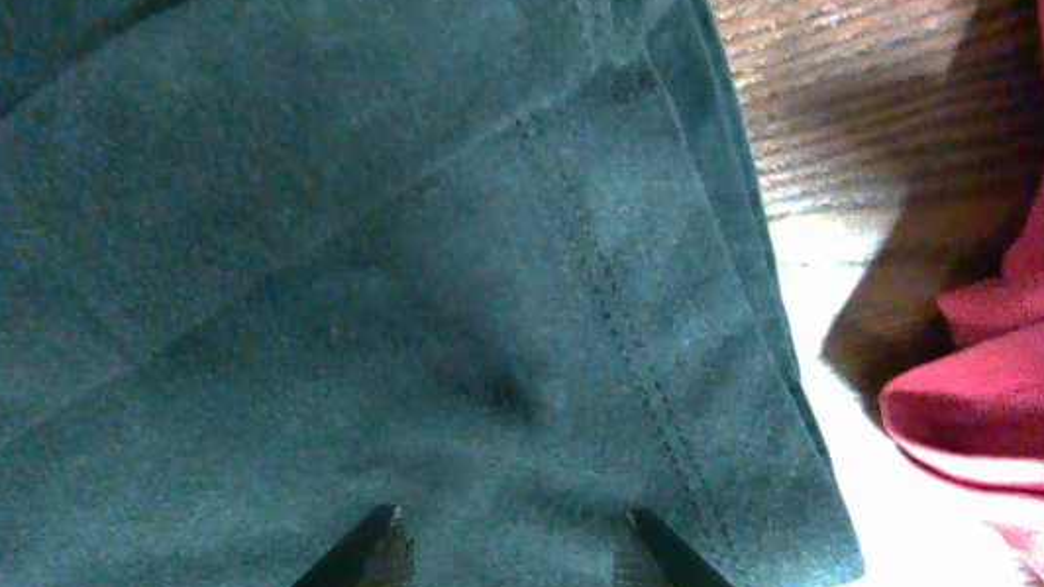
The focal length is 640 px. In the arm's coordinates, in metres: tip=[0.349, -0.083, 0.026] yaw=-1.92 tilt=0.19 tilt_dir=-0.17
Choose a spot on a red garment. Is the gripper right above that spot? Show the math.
Red garment: pixel (1015, 417)
Where the gripper would land: (516, 442)
Error right in the picture ≈ 0.081 m
Error up in the picture ≈ 0.015 m
Picture right, in the arm's axes = (cos(yaw), sin(yaw)) = (cos(-1.92), sin(-1.92)) = (-0.342, -0.940)
Picture up, in the arm's axes = (-sin(yaw), cos(yaw)) = (0.940, -0.342)
Move = error right × picture right + error up × picture up = 0.081 × (-0.342, -0.940) + 0.015 × (0.940, -0.342) = (-0.014, -0.081) m
New position = tip + move = (0.349, -0.083) + (-0.014, -0.081) = (0.335, -0.164) m
Length of the move = √((-0.014)² + (-0.081)²) = 0.082 m
Lined up (within 0.02 m)? 0.082 ≥ 0.02, so no
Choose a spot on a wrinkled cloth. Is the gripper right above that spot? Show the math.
Wrinkled cloth: pixel (330, 266)
Where the gripper would land: (516, 442)
Error right in the picture ≈ -0.036 m
Error up in the picture ≈ 0.035 m
Picture right, in the arm's axes = (cos(yaw), sin(yaw)) = (cos(-1.92), sin(-1.92)) = (-0.342, -0.940)
Picture up, in the arm's axes = (-sin(yaw), cos(yaw)) = (0.940, -0.342)
Move = error right × picture right + error up × picture up = -0.036 × (-0.342, -0.940) + 0.035 × (0.940, -0.342) = (0.045, 0.022) m
New position = tip + move = (0.349, -0.083) + (0.045, 0.022) = (0.394, -0.061) m
Length of the move = √(0.045² + 0.022²) = 0.050 m
Lined up (within 0.02 m)? 0.050 ≥ 0.02, so no
